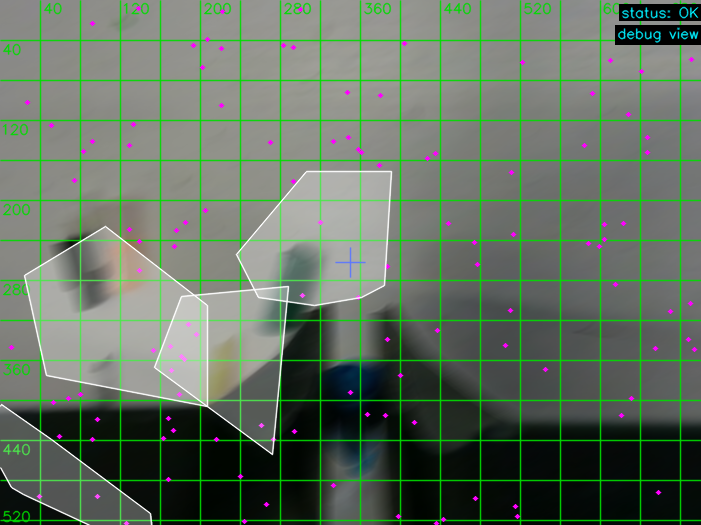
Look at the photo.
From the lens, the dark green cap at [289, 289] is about 19cm away.
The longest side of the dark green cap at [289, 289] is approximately 3cm.
